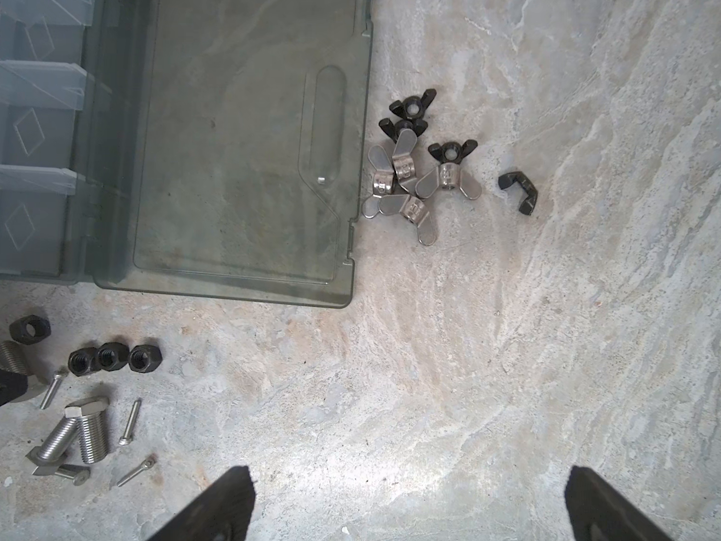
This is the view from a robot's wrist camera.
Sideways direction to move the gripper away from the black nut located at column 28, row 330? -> right
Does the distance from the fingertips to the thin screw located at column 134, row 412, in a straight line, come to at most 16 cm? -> no
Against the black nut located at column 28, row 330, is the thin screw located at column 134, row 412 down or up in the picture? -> down
